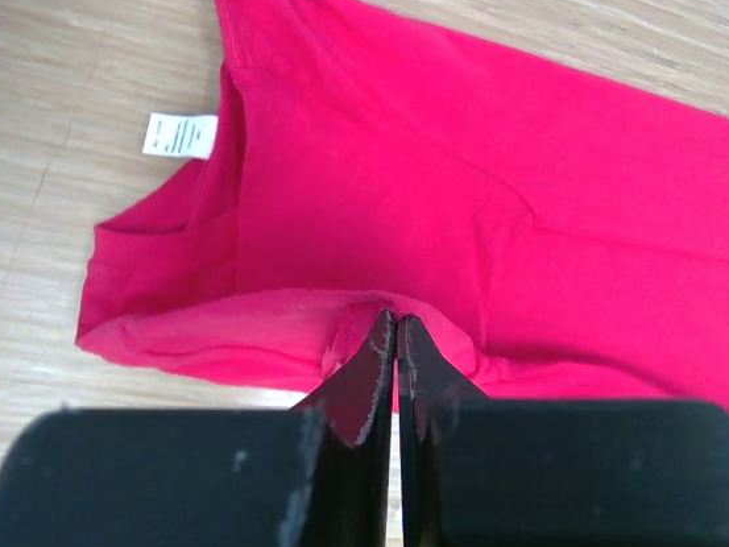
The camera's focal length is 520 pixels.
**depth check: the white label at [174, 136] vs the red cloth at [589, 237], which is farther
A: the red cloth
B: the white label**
A

